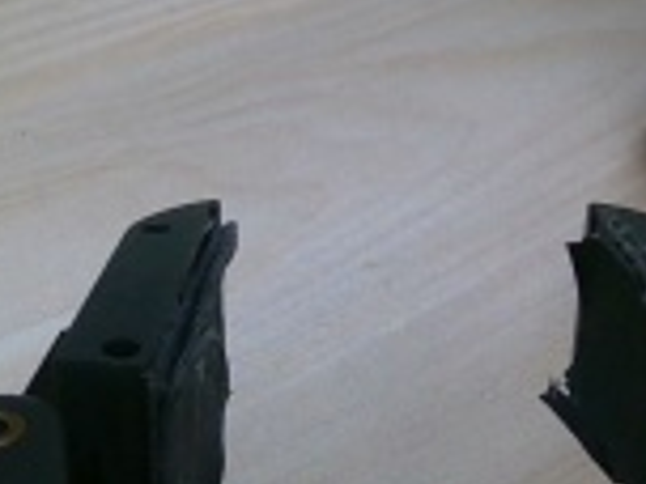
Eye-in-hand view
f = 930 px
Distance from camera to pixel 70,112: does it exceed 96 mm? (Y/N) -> Y
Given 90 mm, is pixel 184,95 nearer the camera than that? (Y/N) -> N
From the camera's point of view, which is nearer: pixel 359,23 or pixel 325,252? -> Pixel 325,252 is nearer the lens.
